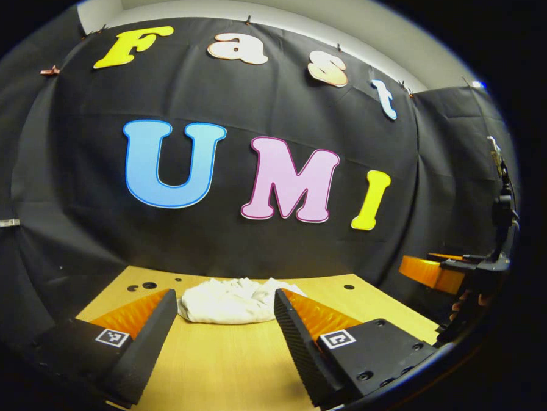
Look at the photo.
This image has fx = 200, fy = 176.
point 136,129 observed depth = 46.0 cm.
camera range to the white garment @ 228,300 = 51.7 cm.
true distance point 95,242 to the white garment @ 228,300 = 57.0 cm.
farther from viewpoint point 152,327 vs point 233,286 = Point 233,286.
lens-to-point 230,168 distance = 59.8 cm.
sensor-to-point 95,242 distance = 50.1 cm.
